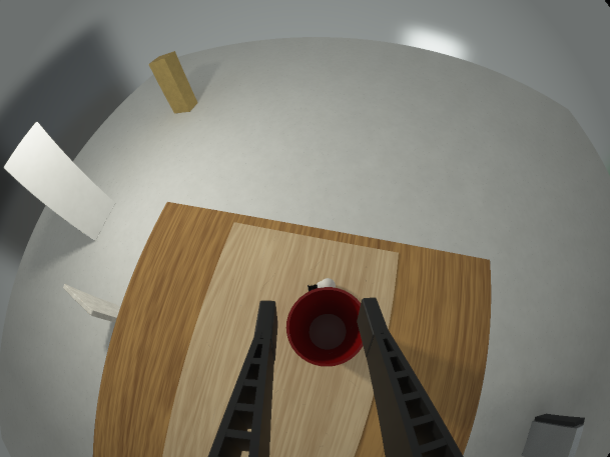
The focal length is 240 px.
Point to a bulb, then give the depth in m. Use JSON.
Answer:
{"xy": [324, 283], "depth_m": 0.331}

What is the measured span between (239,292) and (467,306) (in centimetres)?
37.2

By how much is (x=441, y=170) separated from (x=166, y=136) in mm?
2729

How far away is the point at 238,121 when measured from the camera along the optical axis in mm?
2105

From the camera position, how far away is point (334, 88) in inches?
88.61

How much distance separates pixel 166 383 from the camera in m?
0.288

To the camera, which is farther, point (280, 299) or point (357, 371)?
point (280, 299)

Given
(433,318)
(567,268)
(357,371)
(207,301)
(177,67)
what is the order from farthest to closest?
1. (177,67)
2. (567,268)
3. (207,301)
4. (433,318)
5. (357,371)

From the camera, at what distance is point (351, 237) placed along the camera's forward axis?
1.268 ft

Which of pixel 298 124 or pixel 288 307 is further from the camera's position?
pixel 298 124

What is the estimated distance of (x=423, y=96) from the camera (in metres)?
2.110

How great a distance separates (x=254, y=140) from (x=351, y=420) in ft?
6.667

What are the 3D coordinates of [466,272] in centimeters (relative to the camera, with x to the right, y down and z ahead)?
(27.5, 7.4, 33.3)

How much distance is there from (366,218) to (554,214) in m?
1.906

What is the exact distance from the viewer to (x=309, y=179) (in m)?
1.652

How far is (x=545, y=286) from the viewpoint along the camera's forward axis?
105.2 centimetres

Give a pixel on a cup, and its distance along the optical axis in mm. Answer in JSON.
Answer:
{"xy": [325, 327], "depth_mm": 317}

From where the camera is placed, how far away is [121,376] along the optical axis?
0.290m

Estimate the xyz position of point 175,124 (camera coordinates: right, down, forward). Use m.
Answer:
(-1.498, -1.215, 2.282)
